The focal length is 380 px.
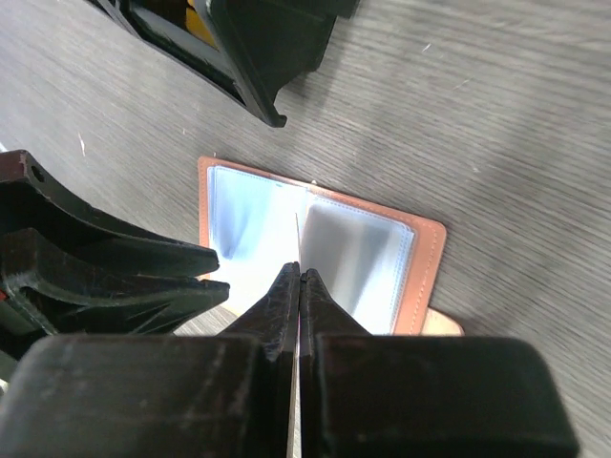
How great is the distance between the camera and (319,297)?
10.7cm

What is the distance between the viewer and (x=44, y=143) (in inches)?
16.34

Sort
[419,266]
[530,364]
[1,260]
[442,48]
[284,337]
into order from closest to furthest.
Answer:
1. [530,364]
2. [284,337]
3. [1,260]
4. [442,48]
5. [419,266]

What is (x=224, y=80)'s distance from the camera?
0.174 meters

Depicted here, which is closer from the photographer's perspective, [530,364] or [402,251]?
[530,364]

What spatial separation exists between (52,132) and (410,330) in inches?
16.28

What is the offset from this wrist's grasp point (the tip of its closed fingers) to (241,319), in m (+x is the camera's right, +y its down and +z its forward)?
(-0.013, 0.004, -0.058)

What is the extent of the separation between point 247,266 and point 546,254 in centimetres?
16.0

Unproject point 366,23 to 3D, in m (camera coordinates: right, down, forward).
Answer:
(0.026, -0.090, 0.162)

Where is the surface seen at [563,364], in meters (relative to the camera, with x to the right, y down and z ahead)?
(0.099, 0.053, 0.143)

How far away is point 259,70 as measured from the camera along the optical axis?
0.147 meters

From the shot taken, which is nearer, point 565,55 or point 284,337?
point 284,337

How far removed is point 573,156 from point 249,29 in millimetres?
121

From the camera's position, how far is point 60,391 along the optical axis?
0.031 metres

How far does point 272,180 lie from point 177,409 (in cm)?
18.4

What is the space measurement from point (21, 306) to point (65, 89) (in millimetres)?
304

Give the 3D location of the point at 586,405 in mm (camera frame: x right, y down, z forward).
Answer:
(106, 68, 141)

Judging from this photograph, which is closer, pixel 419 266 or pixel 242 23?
pixel 242 23

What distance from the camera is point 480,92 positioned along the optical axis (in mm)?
141

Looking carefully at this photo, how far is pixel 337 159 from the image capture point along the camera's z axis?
0.186 metres

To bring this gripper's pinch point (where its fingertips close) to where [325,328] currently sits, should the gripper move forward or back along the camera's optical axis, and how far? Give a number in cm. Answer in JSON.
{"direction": "back", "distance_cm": 6.6}

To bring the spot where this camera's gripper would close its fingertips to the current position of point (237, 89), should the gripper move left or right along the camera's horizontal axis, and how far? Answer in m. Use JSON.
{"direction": "left", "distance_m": 0.026}

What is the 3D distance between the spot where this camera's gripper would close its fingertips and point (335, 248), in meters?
0.049

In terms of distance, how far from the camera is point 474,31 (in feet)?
0.452

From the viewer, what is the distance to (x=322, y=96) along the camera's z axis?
183 millimetres

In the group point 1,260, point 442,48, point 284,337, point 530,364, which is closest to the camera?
point 530,364

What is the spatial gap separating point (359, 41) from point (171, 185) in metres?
0.176
